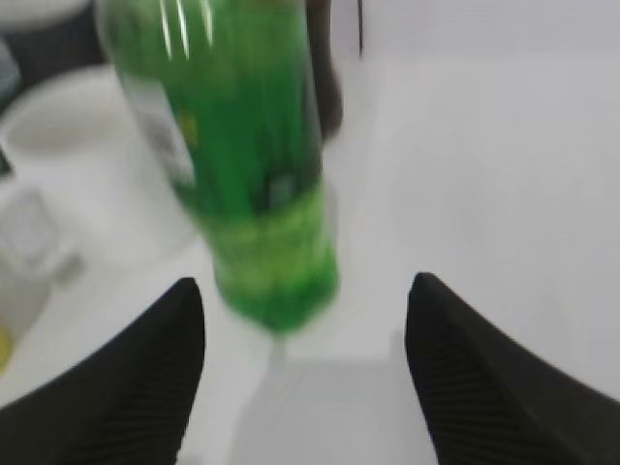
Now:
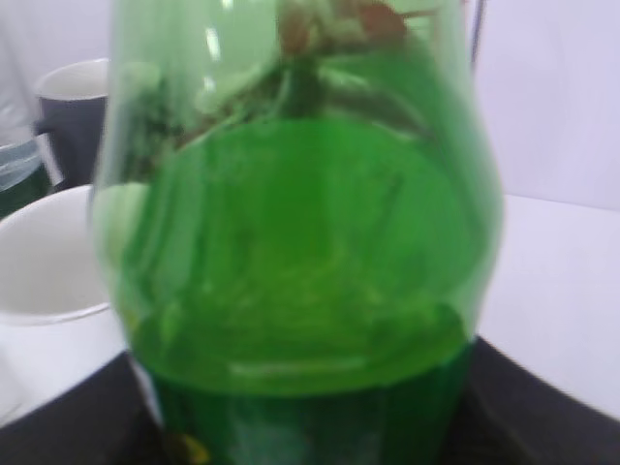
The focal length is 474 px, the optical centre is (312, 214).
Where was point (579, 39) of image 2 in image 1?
out of view
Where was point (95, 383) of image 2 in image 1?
on the gripper
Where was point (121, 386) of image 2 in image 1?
on the gripper
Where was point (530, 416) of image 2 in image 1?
on the gripper
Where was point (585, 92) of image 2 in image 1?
out of view
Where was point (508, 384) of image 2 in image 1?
on the gripper
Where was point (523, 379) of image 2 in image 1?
on the gripper
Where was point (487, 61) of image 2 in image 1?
out of view
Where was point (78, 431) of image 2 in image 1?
on the gripper
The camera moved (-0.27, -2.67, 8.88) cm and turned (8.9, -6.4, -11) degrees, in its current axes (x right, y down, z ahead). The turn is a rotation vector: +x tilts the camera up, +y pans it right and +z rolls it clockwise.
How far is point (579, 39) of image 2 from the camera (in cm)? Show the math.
Match in image 1: out of view, so can't triangulate
Estimated depth ≈ 32.4 cm
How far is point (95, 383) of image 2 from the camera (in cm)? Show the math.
Match in image 1: it moves with the camera, so can't triangulate
Estimated depth ≈ 7.4 cm
